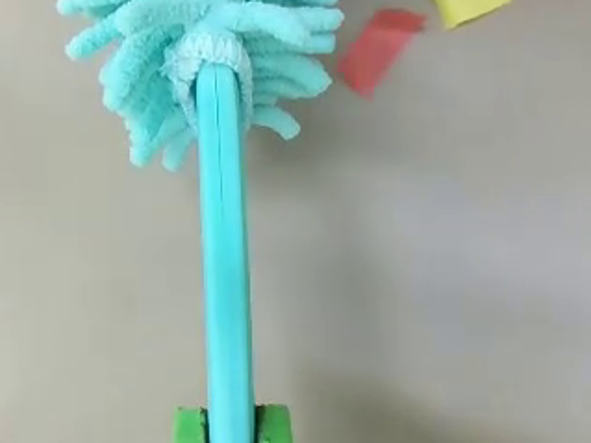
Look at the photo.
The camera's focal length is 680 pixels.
Determine whether the spot at pixel (212, 160) is positioned farther from the camera than the spot at pixel (4, 71).

No.

Determine whether the handle seen at (225, 256) is positioned farther from the camera than the red scrap seen at (380, 47).

No.

Determine whether the spot at pixel (364, 128) is positioned farther from the camera than the spot at pixel (52, 258).

No.

Determine whether the spot at pixel (538, 354) is positioned farther from the camera than the spot at pixel (138, 310).

No.

